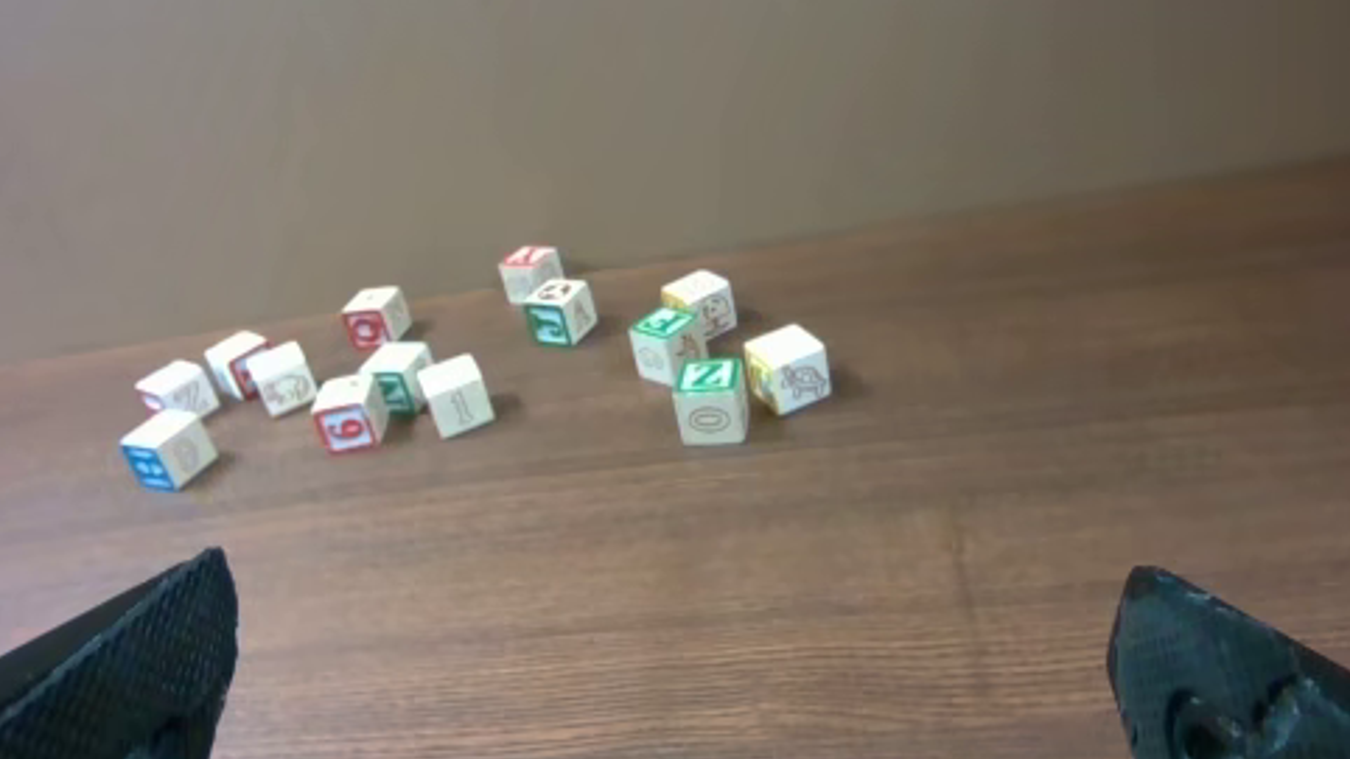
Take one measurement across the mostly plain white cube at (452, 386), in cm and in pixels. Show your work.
Real span ~ 3.9 cm
Opposite edges: (443, 361), (468, 429)
Span in the image = sqrt((468 - 443)**2 + (429 - 361)**2) = 72 px
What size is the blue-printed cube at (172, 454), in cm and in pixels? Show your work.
Real span ~ 4.1 cm
Opposite edges: (151, 416), (187, 482)
Span in the image = sqrt((187 - 151)**2 + (482 - 416)**2) = 75 px
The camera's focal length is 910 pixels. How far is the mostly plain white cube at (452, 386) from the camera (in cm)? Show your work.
Distance from the camera = focal length * real span / span in the image = 910 * 3.9 / 72 = 49.3 cm
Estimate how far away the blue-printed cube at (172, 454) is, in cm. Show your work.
Distance from the camera = focal length * real span / span in the image = 910 * 4.1 / 75 = 49.7 cm
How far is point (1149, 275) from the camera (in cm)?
49.6
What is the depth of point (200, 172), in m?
0.628
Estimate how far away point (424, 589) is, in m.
0.381
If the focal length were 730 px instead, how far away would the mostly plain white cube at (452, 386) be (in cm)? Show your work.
Distance from the camera = focal length * real span / span in the image = 730 * 3.9 / 72 = 39.5 cm
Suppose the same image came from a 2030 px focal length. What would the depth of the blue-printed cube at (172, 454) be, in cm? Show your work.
Distance from the camera = focal length * real span / span in the image = 2030 * 4.1 / 75 = 111.0 cm
